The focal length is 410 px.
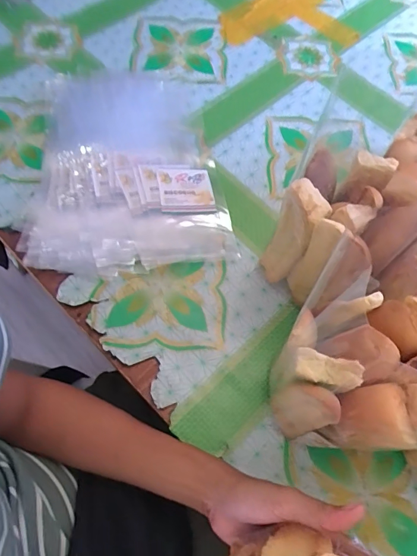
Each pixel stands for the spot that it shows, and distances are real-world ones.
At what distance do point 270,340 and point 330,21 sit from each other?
61.3cm

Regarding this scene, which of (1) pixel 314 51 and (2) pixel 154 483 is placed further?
(1) pixel 314 51

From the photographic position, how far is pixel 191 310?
1.475 feet

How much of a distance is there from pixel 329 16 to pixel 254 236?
1.595 ft

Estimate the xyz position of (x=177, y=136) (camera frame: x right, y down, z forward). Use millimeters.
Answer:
(-44, -201, 577)

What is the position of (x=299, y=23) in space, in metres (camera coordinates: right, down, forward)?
(0.157, -0.441, 0.702)

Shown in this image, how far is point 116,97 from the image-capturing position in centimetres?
57.7

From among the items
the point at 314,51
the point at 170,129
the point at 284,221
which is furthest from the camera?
the point at 314,51

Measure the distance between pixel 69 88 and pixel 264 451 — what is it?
1.777 ft

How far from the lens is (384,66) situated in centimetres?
66.1

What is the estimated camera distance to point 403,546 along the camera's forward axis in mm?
361

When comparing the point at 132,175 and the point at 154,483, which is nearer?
the point at 154,483

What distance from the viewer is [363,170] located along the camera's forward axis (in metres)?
0.393

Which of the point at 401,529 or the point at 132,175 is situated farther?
the point at 132,175

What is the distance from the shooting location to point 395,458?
39.8 centimetres

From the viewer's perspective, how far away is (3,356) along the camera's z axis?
33.6 centimetres

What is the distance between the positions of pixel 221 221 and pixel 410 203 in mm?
219

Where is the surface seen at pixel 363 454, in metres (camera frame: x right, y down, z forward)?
(0.151, 0.172, 0.395)

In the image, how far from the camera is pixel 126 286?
1.499ft

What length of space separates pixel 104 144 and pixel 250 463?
44.5 centimetres

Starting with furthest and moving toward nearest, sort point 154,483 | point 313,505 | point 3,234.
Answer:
point 3,234, point 154,483, point 313,505

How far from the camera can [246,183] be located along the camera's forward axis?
552 millimetres

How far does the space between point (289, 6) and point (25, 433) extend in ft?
2.581
